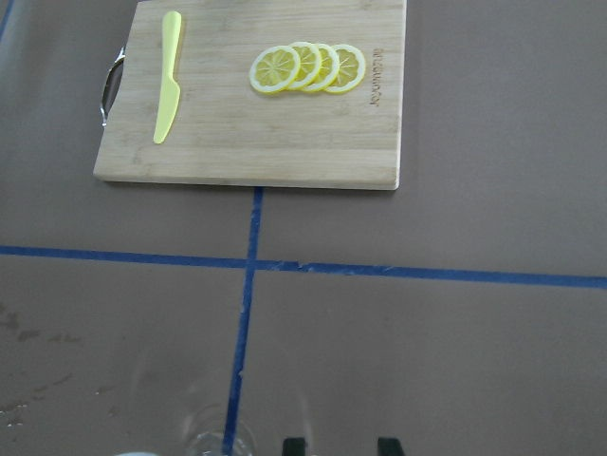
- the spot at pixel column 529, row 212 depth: 0.40 m
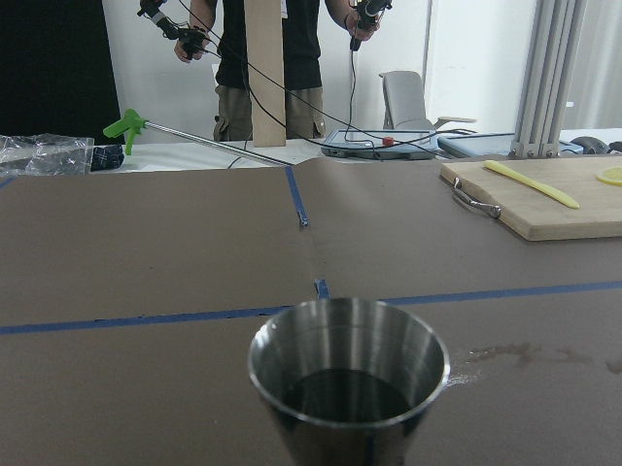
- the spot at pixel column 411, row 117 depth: 2.29 m
